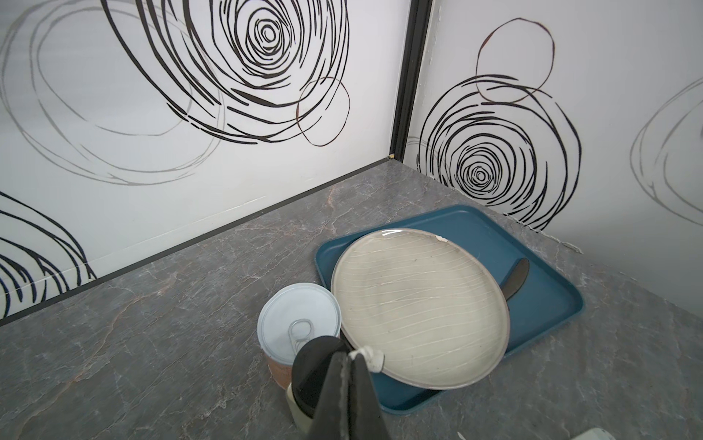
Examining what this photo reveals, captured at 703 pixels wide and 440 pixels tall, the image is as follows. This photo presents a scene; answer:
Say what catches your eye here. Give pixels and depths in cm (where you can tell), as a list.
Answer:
- can (299,323): 22.3 cm
- knife (517,277): 33.6 cm
- black-lidded cup (315,373): 15.2 cm
- plate (418,305): 29.5 cm
- small white plug (370,356)
- blue tray (551,305): 31.1 cm

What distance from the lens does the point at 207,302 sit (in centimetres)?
30.4

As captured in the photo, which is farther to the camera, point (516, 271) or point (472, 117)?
point (472, 117)

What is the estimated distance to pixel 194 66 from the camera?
31.8 centimetres

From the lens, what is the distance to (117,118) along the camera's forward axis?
294mm

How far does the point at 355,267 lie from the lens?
0.329 metres

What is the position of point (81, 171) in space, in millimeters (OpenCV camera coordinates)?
(-322, -58, 294)

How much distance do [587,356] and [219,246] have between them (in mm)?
482

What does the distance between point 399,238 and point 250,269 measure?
8.58 inches

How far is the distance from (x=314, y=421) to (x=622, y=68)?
1.692ft

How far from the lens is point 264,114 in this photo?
0.402 metres

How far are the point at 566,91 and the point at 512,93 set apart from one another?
75 mm

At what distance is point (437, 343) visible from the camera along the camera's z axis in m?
0.263

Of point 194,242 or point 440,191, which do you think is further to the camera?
point 440,191

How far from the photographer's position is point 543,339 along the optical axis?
28.4 cm

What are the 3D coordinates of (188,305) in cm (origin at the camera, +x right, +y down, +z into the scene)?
(-19.6, 9.4, 29.9)

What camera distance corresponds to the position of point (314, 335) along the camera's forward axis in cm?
21.6

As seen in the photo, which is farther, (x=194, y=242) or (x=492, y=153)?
(x=492, y=153)
